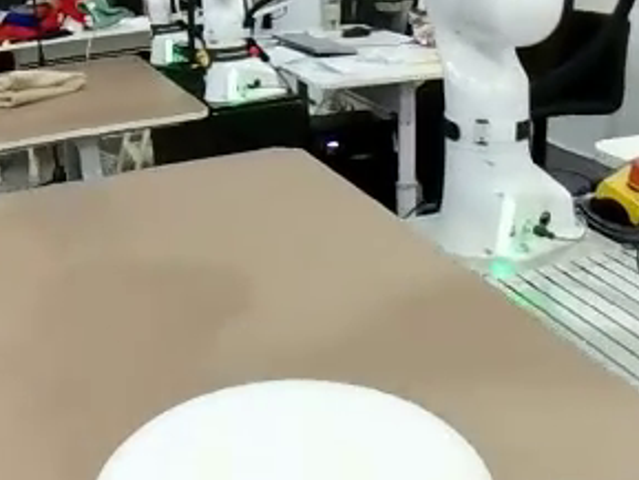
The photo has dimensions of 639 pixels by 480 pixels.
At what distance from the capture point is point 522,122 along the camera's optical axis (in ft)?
3.279

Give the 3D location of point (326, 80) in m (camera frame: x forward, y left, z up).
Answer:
(2.069, -0.018, 0.417)

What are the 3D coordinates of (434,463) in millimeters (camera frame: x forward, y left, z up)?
(108, -16, -31)

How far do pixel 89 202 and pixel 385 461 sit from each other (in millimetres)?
900

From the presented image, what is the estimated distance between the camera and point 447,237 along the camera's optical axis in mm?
1063

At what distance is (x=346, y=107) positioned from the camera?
3.119 meters

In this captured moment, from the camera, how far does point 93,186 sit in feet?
3.347

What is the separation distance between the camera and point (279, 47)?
8.421 feet

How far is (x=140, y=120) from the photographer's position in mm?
1877

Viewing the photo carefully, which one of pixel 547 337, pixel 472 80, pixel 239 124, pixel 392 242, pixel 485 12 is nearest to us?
pixel 547 337

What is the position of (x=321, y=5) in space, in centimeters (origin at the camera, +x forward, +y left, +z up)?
(313.8, -1.1, 94.5)

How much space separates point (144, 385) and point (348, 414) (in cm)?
46.4

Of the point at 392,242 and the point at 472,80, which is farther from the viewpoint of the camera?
the point at 472,80

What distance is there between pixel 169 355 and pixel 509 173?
0.573 metres

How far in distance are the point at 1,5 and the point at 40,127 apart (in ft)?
10.153

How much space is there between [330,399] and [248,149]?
1.981m

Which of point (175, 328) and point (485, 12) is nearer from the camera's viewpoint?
point (175, 328)

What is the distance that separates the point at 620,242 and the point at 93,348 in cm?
77.4

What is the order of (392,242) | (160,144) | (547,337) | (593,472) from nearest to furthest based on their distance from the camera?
(593,472)
(547,337)
(392,242)
(160,144)

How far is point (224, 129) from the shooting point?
2.033 meters

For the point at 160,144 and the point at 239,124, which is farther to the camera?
the point at 160,144

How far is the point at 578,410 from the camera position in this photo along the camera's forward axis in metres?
0.501

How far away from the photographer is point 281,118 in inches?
80.80
